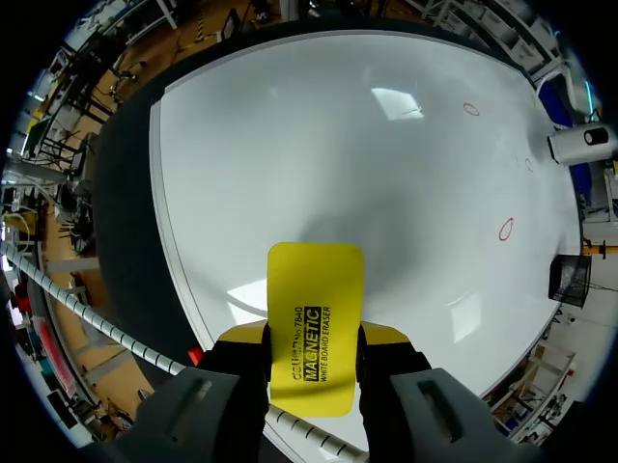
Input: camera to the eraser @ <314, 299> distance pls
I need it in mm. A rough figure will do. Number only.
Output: 90
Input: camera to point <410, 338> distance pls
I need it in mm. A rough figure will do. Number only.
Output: 159
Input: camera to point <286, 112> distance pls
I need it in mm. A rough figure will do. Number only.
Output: 161
